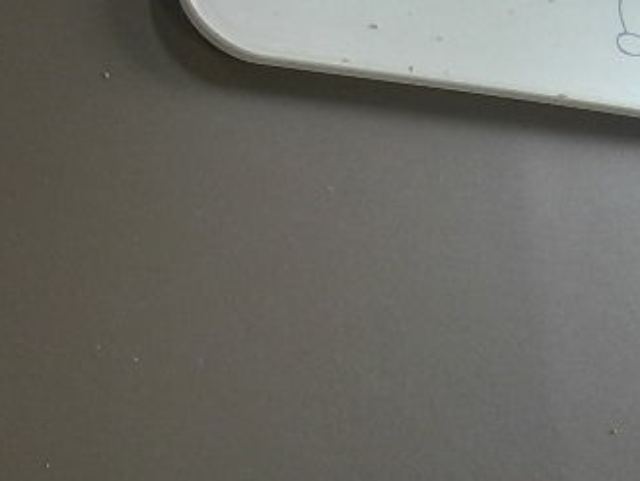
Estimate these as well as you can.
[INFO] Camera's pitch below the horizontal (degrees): 61
